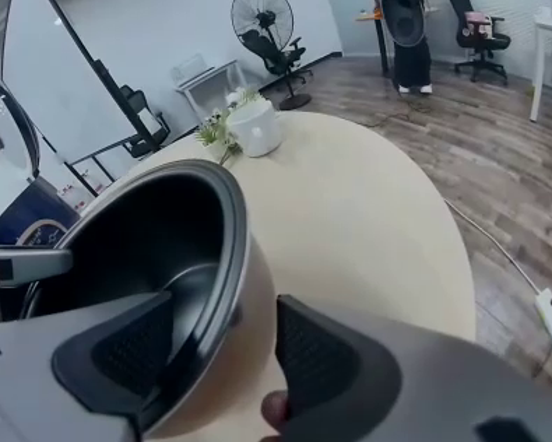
Give the 3D distance separating the spot at (390,31) and the spot at (255,157). Measure in meters. Roughly is fine. Number only. 2.0
depth of the spot at (324,70)
Measure in meters. Roughly is fine. Number only. 2.9
depth check: the spot at (255,157) vs the spot at (390,31), which is farther spot at (390,31)
Distance from camera: which is greater, the spot at (55,164) or the spot at (150,23)? spot at (55,164)
How much distance separates the camera from the spot at (162,104) in meters? Roughly is fine. Number only. 2.4
Tell me the distance from the viewpoint to the spot at (183,83). Measure in meters. Roughly is fine. Number only. 2.1
